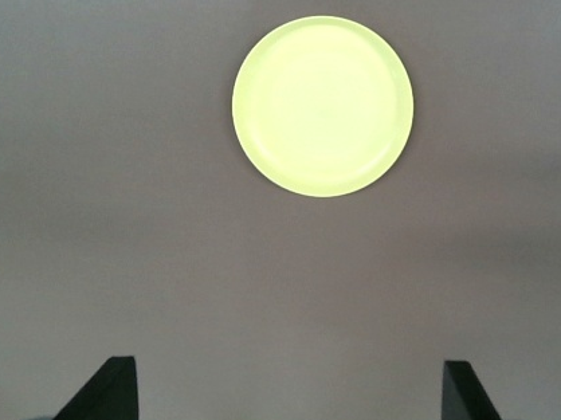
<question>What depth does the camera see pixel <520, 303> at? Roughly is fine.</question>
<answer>0.58 m</answer>
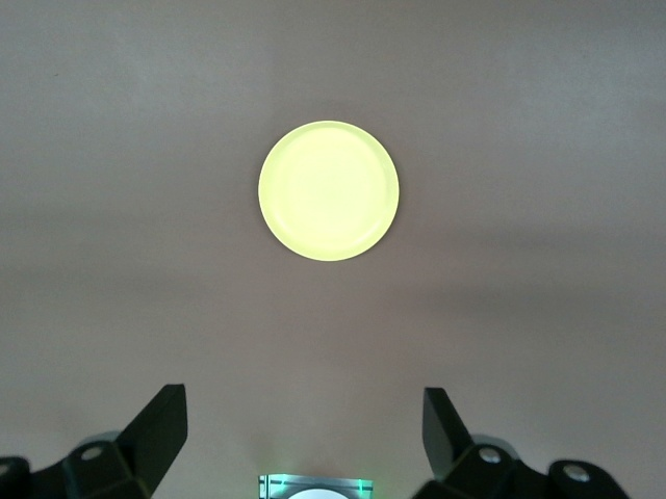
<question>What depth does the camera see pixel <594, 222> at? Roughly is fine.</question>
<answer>0.54 m</answer>
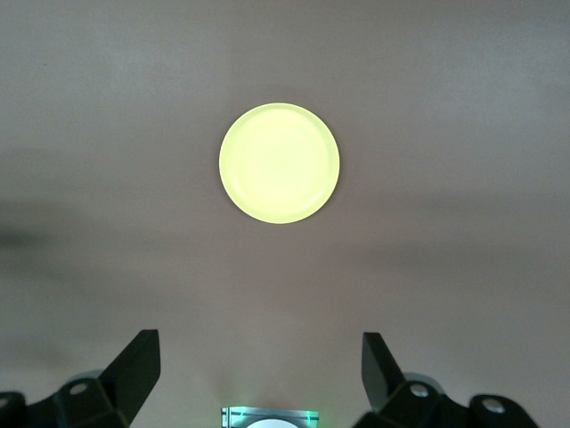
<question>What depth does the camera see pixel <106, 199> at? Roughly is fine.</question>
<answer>0.56 m</answer>
